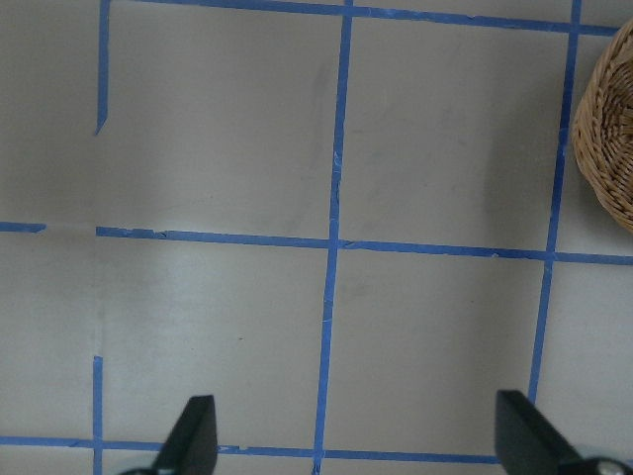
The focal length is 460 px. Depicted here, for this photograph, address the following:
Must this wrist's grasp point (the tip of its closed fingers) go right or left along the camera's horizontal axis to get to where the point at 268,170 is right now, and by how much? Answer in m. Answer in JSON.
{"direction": "left", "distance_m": 0.067}

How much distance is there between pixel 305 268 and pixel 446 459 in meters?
0.275

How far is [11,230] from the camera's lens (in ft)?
1.555

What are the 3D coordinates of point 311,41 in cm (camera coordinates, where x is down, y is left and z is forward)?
(-19.5, 1.2, 46.2)

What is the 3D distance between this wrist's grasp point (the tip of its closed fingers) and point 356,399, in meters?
0.372

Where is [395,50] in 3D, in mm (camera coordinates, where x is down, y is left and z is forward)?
(-187, -74, 466)

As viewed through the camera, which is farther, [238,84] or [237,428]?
[237,428]

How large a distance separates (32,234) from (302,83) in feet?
1.054

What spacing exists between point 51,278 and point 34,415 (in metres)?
0.156

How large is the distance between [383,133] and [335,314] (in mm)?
199

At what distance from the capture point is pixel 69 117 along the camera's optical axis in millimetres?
462

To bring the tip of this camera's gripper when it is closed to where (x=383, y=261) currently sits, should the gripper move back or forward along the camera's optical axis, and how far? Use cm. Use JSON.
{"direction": "forward", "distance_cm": 33.2}

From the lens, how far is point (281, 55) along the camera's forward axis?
46.3cm

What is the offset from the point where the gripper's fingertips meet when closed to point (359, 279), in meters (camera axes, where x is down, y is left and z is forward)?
(-0.011, -0.029, 0.334)

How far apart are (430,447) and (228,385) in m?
0.239

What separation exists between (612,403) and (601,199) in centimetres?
25.6

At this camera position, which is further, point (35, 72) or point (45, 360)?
point (45, 360)

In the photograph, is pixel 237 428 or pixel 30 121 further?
pixel 237 428

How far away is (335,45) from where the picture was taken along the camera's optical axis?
46.3cm

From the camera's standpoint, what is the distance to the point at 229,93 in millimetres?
465

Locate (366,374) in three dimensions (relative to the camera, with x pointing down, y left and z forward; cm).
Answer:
(15.5, -4.9, 50.6)

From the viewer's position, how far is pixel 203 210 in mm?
478

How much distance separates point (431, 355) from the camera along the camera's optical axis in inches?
19.93

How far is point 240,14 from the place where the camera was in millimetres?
456

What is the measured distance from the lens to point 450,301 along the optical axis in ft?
1.639
